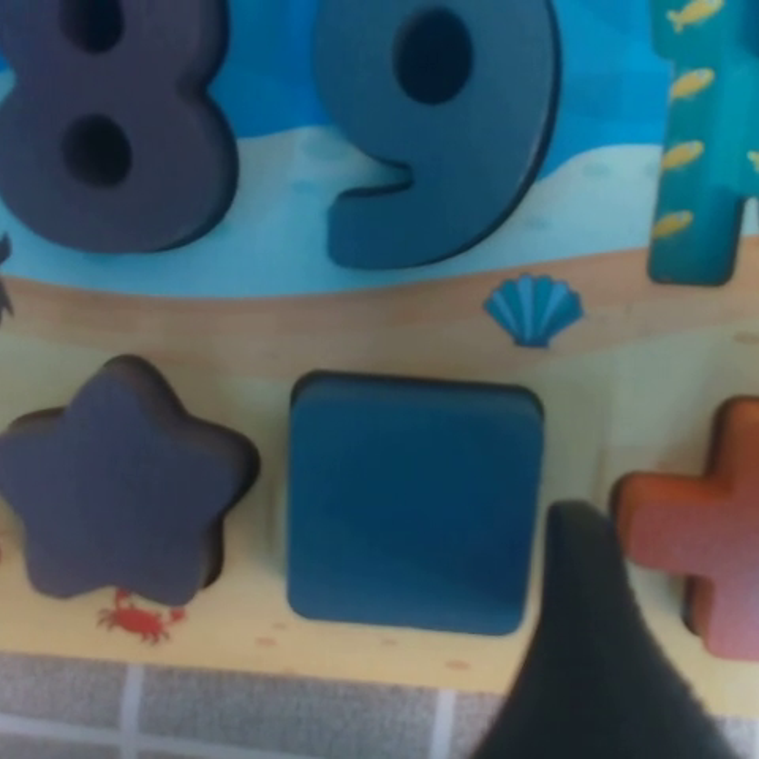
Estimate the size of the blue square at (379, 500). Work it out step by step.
Real span ≈ 3.3 cm
Edges: (290, 494), (534, 513)
Span in pixels = √((534 - 290)² + (513 - 494)²) = 245 px
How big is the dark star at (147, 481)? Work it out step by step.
Real span ≈ 3.3 cm
Edges: (26, 559), (229, 430)
Span in pixels = √((229 - 26)² + (559 - 430)²) = 241 px
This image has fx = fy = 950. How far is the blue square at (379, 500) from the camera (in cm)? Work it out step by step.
Distance = focal length × real span / span in pixels = 950 × 3.3 / 245 = 12.8 cm
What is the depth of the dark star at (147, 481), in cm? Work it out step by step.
Distance = focal length × real span / span in pixels = 950 × 3.3 / 241 = 13.0 cm
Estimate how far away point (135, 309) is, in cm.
12.9
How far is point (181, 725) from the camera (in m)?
0.15
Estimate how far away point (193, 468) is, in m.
0.13
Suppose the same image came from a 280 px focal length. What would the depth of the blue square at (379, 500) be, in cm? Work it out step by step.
Distance = focal length × real span / span in pixels = 280 × 3.3 / 245 = 3.8 cm
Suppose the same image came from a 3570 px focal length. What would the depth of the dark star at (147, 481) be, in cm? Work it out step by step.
Distance = focal length × real span / span in pixels = 3570 × 3.3 / 241 = 48.9 cm
